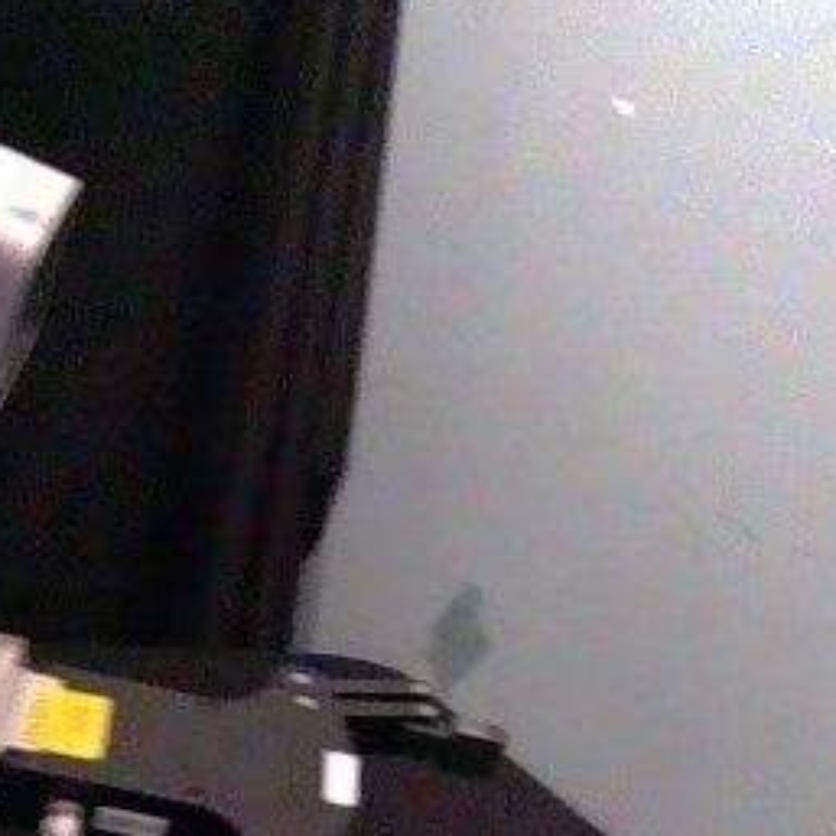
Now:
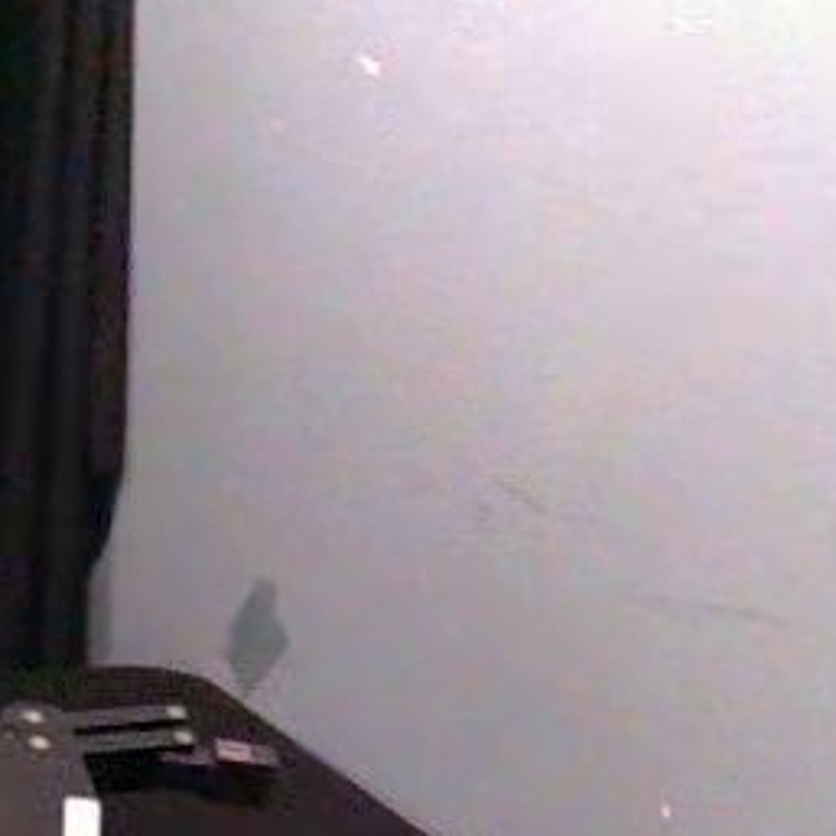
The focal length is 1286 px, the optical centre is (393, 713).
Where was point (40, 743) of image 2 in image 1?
[306, 702]
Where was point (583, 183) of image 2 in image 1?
[824, 230]
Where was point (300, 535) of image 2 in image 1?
[511, 544]
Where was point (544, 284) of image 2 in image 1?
[776, 323]
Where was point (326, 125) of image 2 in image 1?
[574, 160]
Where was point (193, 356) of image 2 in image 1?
[422, 368]
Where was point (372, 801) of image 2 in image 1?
[558, 801]
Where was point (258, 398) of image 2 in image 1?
[482, 412]
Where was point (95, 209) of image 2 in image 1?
[342, 226]
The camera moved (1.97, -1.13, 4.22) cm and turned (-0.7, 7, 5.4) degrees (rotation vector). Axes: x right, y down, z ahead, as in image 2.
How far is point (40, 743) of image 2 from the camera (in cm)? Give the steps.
In image 1: (306, 702)
Lens distortion: small
Without the rotation = (306, 702) rotated by (0.7, -7, -5.4) degrees = (145, 702)
Parallax in x = 145 - 40 = 105 px
Pixels from centre = 145 - 393 = -248 px
Depth = (focal length × move right - pixels from centre × move ahead) / parallax = (1286 × 1.97 - (-248) × 4.22) / 105 = (2533.42 - (-1046.56)) / 105 = 3579.98 / 105 = 34.1 cm
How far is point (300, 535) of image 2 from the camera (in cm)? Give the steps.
In image 1: (511, 544)
Lens distortion: small
Without the rotation = (511, 544) rotated by (0.7, -7, -5.4) degrees = (337, 526)
Parallax in x = 337 - 300 = 37 px
Pixels from centre = 337 - 393 = -56 px
Depth = (focal length × move right - pixels from centre × move ahead) / parallax = (1286 × 1.97 - (-56) × 4.22) / 37 = (2533.42 - (-236.32)) / 37 = 2769.74 / 37 = 74.9 cm
